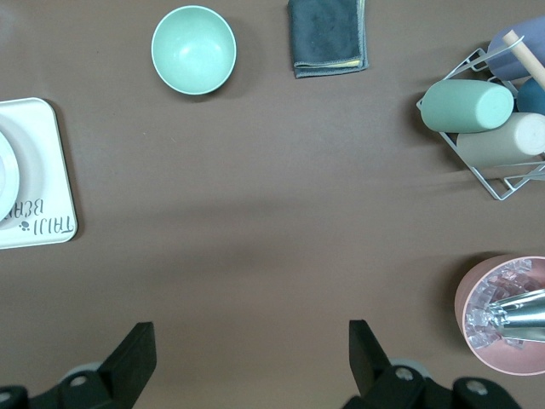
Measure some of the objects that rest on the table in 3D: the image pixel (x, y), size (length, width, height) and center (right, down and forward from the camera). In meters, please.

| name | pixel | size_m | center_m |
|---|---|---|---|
| mint green bowl | [194, 49] | [0.130, 0.126, 0.052] | [-0.125, -0.251, 0.546] |

